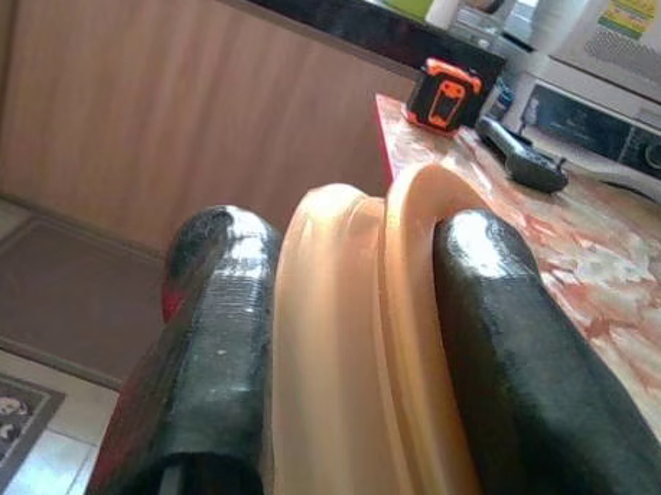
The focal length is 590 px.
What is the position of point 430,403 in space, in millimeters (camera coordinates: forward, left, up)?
(65, -11, -17)

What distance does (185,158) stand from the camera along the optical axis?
1.246m

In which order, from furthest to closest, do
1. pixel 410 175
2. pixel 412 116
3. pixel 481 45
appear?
pixel 481 45, pixel 412 116, pixel 410 175

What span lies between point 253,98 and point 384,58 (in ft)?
0.902

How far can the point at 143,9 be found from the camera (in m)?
1.104

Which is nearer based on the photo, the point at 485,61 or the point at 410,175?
the point at 410,175

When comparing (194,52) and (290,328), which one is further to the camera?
(194,52)

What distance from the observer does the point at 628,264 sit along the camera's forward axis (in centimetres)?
64.4

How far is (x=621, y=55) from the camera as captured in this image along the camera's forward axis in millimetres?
1002

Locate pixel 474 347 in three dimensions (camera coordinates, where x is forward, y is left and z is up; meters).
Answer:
(0.065, -0.016, -0.011)

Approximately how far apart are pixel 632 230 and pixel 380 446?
84.7cm

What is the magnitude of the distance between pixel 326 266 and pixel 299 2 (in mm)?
1119

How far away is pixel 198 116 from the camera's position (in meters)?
1.203

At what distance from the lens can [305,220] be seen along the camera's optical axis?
0.090 metres

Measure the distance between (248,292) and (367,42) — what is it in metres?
1.134

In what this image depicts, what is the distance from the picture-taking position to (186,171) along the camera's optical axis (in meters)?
1.259

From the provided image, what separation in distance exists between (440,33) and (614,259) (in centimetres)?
63.7

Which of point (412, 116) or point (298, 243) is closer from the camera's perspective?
point (298, 243)

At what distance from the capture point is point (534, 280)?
0.072 meters

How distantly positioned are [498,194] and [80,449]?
773 mm

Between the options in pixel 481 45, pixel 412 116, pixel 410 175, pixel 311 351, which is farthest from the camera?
pixel 481 45

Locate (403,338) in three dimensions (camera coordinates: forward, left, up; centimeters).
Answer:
(7.0, -0.8, -1.1)

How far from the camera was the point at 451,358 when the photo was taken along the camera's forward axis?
7.0 cm
